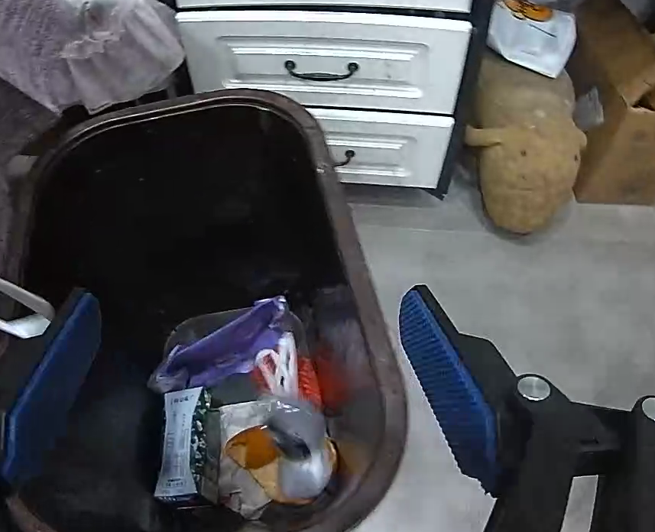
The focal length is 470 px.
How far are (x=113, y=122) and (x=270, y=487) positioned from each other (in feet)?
1.115

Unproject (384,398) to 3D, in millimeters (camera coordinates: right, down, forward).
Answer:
(26, 60, 207)

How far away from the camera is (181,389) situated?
0.463 m

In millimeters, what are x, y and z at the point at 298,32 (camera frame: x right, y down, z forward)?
(-35, -327, 606)

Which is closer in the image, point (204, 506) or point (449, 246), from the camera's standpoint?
point (204, 506)

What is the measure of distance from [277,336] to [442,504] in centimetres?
41.9

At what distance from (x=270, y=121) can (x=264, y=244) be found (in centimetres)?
13.9

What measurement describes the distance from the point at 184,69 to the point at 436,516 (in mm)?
813

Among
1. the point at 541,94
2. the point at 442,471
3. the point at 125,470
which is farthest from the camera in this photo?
the point at 541,94

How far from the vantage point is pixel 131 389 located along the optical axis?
1.393 ft

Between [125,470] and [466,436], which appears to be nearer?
[466,436]

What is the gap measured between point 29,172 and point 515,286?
0.796 meters

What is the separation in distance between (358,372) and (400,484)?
512 millimetres

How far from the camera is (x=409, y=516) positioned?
64.0 cm

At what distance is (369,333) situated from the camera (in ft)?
0.739

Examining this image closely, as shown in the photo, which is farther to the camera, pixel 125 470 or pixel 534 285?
pixel 534 285

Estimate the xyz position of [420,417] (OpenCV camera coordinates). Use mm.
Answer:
(153, 245, 720)

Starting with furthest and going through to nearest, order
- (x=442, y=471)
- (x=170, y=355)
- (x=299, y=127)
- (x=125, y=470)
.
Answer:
(x=442, y=471) → (x=170, y=355) → (x=125, y=470) → (x=299, y=127)

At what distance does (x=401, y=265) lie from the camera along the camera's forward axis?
0.857m

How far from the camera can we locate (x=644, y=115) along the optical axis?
27.65 inches

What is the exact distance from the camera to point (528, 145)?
741 millimetres

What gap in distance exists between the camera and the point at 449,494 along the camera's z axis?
0.656m

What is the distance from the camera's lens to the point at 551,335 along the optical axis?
783mm
